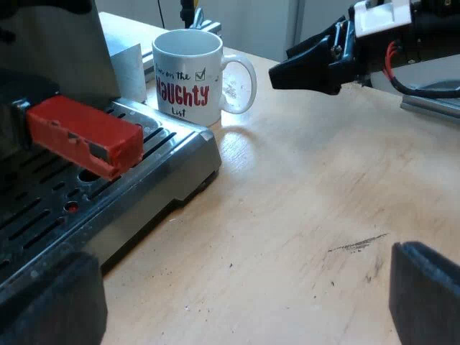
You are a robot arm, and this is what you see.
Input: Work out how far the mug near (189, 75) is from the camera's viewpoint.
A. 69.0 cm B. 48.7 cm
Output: B
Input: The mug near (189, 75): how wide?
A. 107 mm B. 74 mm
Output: A
